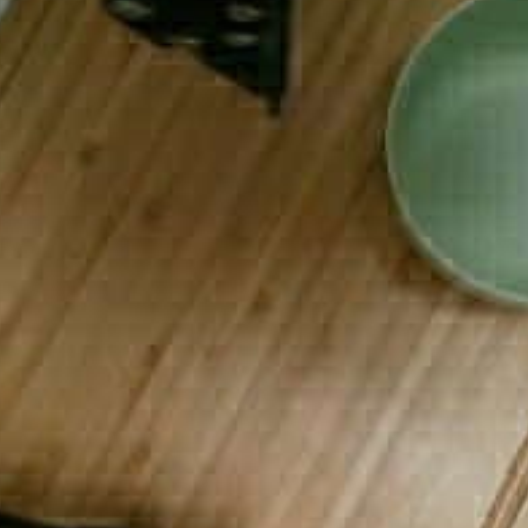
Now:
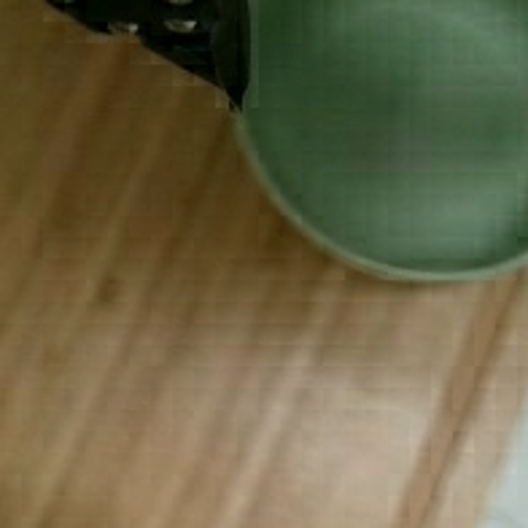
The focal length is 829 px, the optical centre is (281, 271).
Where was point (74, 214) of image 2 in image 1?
[236, 240]
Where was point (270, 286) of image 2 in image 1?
[394, 307]
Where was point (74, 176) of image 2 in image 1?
[237, 209]
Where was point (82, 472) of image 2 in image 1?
[232, 450]
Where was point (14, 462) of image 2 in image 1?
[178, 438]
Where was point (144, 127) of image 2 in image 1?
[295, 173]
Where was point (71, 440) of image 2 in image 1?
[225, 423]
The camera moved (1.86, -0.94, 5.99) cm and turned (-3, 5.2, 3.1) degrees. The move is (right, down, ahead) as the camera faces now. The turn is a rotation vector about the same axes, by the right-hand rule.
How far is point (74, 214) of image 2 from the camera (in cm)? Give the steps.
Match in image 1: (236, 240)
Lens distortion: small
With the camera's turn undone = (236, 240) rotated by (3, -5.2, -3.1) degrees = (157, 200)
Parallax in x = 157 - 74 = 83 px
Pixels from centre = 157 - 281 = -124 px
Depth = (focal length * move right - pixels from centre * move ahead) / parallax = (829 * 1.86 - (-124) * 5.99) / 83 = (1541.94 - (-742.76)) / 83 = 2284.7 / 83 = 27.5 cm
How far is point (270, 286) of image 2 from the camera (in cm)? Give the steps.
Match in image 1: (394, 307)
Lens distortion: small
With the camera's turn undone = (394, 307) rotated by (3, -5.2, -3.1) degrees = (319, 259)
Parallax in x = 319 - 270 = 49 px
Pixels from centre = 319 - 281 = 38 px
Depth = (focal length * move right - pixels from centre * move ahead) / parallax = (829 * 1.86 - 38 * 5.99) / 49 = (1541.94 - 227.62) / 49 = 1314.32 / 49 = 26.8 cm
